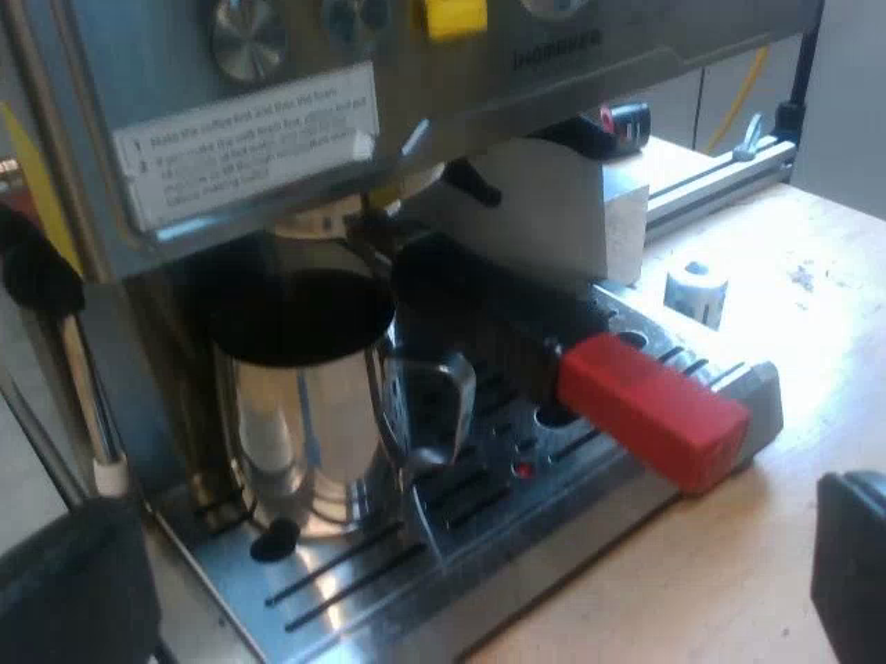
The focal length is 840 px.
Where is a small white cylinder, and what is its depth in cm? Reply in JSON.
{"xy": [697, 289], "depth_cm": 54.3}
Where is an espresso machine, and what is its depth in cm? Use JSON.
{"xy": [229, 144], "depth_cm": 20.0}
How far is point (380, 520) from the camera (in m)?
0.353
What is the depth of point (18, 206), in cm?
23.4
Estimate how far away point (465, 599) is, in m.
0.336
